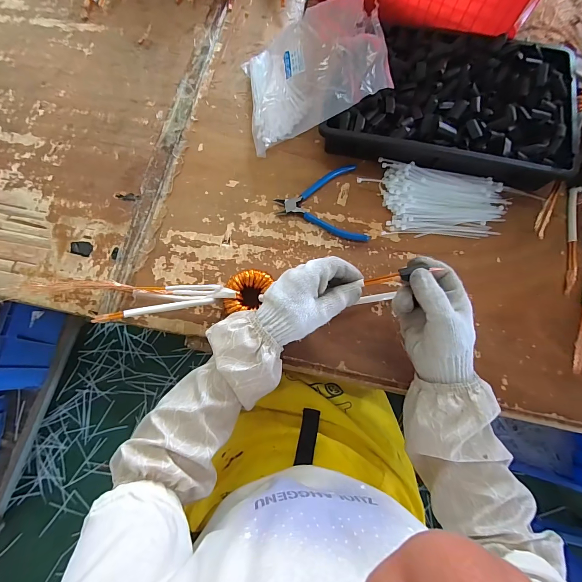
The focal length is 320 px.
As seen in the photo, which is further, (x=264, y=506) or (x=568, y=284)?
(x=568, y=284)

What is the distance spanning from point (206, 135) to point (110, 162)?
6.50 inches

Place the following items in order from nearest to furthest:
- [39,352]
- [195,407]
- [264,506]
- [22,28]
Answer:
[264,506] < [195,407] < [22,28] < [39,352]

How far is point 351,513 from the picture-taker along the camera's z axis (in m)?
0.282

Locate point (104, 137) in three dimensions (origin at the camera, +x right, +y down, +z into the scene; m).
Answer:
(-0.321, -0.264, 0.518)

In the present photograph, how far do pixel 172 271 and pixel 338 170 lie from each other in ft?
1.010

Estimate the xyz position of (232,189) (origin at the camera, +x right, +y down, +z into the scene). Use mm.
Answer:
(-96, -165, 502)

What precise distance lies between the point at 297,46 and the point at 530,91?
35.7 centimetres

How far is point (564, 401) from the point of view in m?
0.442

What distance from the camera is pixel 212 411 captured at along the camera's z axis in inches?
13.52

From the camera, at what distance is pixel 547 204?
1.574 ft

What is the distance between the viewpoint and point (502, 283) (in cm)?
47.6

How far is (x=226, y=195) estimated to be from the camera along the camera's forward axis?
499 millimetres

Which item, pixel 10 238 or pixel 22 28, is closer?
pixel 10 238

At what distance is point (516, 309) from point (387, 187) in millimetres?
254

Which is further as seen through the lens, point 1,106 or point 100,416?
point 100,416

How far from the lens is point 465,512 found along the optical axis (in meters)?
0.356

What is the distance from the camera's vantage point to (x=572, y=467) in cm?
111.1

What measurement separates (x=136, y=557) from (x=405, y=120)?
0.605 m

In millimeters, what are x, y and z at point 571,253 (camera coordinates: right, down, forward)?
(413, -58, 490)

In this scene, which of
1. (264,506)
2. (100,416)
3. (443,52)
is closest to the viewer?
(264,506)

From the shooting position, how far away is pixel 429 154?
481mm

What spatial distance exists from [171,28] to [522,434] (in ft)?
4.846
